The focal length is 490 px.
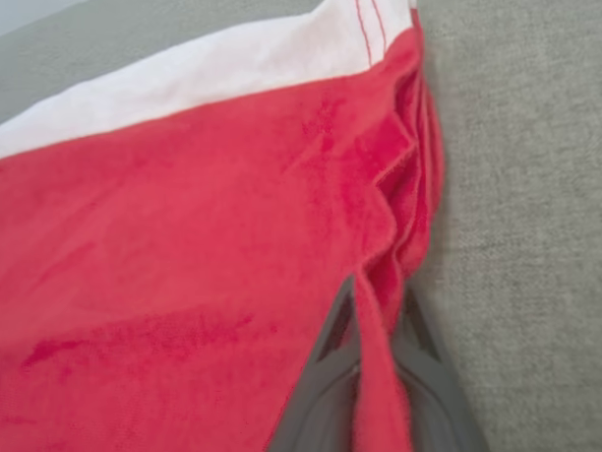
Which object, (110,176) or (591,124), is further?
(110,176)

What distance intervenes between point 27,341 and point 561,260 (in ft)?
0.486

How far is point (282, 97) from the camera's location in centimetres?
16.4

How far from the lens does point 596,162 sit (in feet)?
0.343

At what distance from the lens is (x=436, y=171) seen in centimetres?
12.2

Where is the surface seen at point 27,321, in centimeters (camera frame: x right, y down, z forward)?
(-8.1, 2.9, 15.9)

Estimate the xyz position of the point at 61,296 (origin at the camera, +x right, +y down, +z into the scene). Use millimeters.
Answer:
(-71, 22, 159)

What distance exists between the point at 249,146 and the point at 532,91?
8.6 cm

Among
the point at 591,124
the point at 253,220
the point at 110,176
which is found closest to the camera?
the point at 591,124

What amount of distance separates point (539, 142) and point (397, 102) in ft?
0.139

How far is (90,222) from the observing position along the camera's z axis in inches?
6.87

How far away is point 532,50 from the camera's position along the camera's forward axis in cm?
13.4

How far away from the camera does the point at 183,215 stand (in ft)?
0.512

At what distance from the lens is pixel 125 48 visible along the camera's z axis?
0.275m

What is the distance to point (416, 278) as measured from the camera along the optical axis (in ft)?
0.360

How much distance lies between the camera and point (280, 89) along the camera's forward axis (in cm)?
16.7

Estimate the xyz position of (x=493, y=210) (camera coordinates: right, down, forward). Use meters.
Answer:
(0.046, -0.004, 0.111)

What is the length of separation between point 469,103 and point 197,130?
0.091 metres

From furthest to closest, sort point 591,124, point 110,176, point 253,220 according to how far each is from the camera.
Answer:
point 110,176
point 253,220
point 591,124

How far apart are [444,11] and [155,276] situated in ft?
0.411

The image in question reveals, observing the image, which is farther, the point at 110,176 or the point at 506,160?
the point at 110,176

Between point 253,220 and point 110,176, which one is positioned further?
point 110,176
